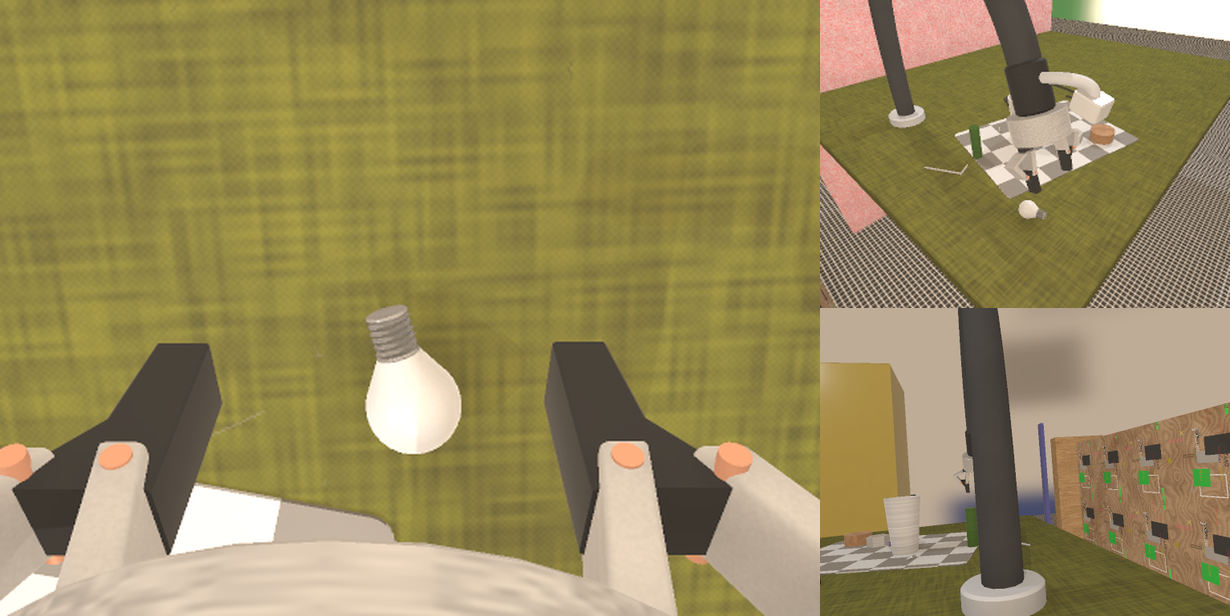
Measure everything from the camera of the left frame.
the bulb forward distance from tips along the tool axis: 5.5cm
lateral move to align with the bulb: 0.5cm to the right
